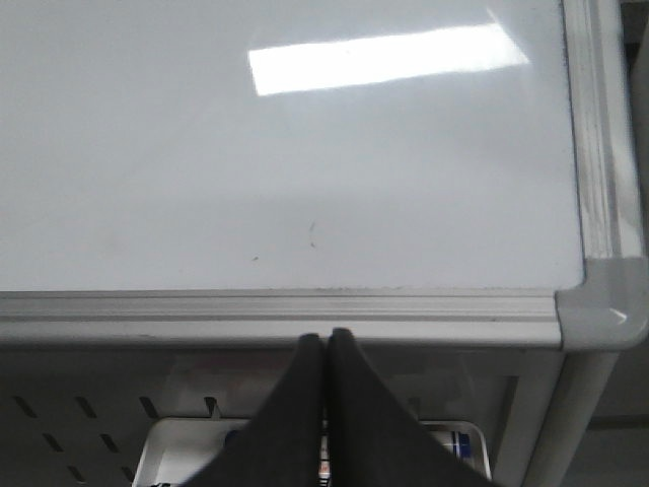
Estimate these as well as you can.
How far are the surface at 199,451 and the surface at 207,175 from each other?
Roughly 0.155 m in a straight line.
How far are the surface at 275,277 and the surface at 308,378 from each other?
Roughly 0.099 m in a straight line.
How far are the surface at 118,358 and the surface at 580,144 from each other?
Roughly 0.195 m in a straight line.
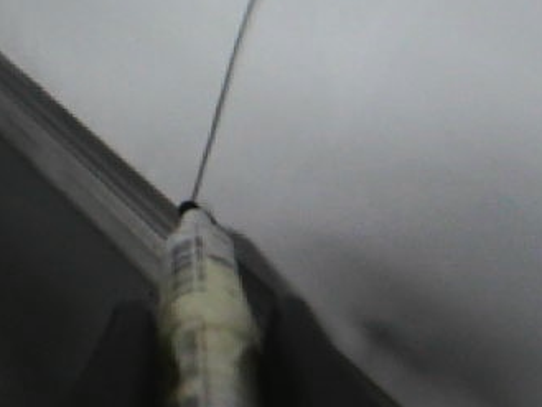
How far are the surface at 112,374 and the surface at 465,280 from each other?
Roughly 0.076 m in a straight line.
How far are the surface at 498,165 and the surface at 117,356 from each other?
Roughly 0.076 m in a straight line.
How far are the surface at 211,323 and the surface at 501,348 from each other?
Roughly 0.069 m in a straight line.
